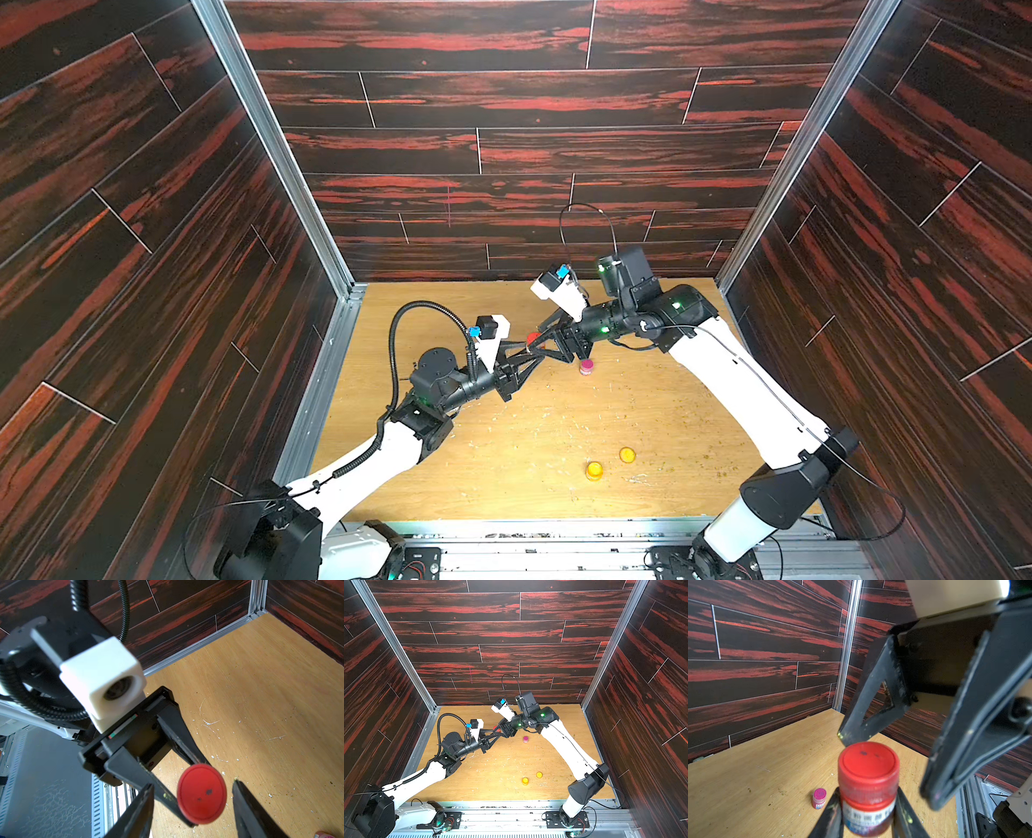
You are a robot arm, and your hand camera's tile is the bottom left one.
the lid at (201, 795) width, estimated	33 millimetres
